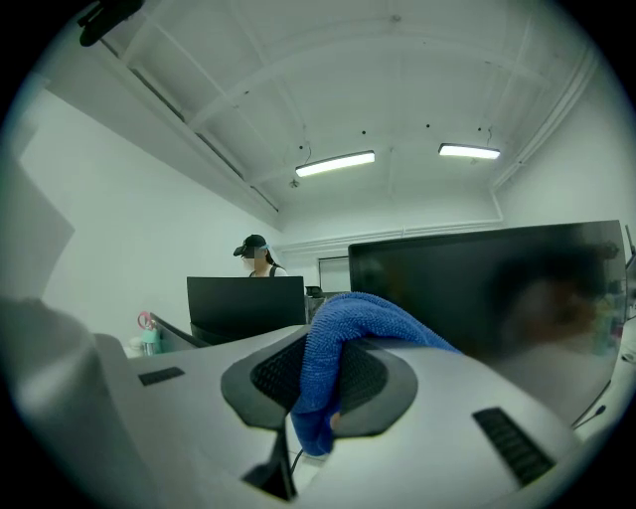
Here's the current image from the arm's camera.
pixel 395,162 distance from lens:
2421 millimetres
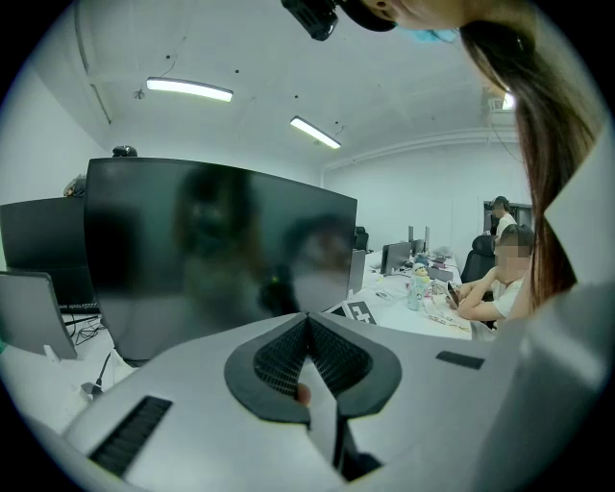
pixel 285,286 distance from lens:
314 millimetres
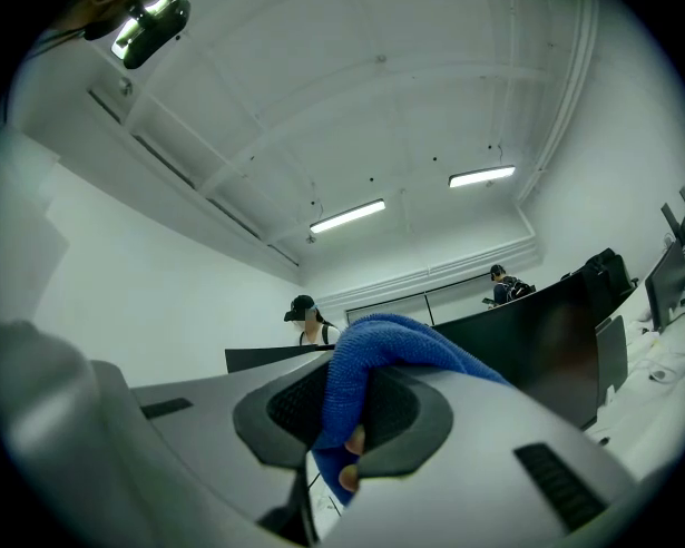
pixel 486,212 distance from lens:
2700 millimetres
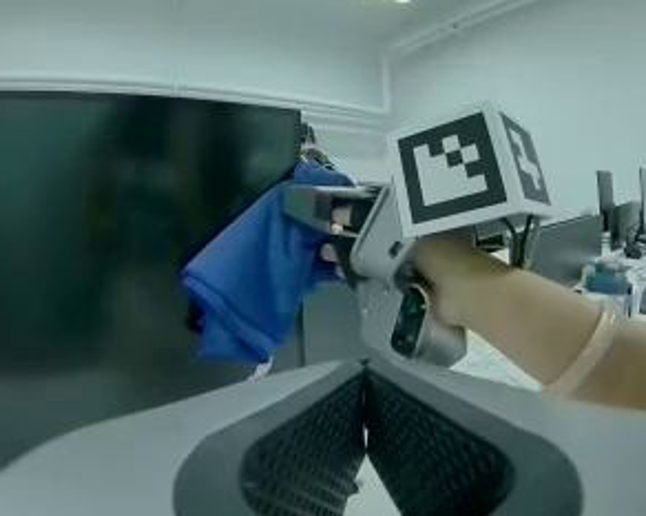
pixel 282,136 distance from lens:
290 millimetres
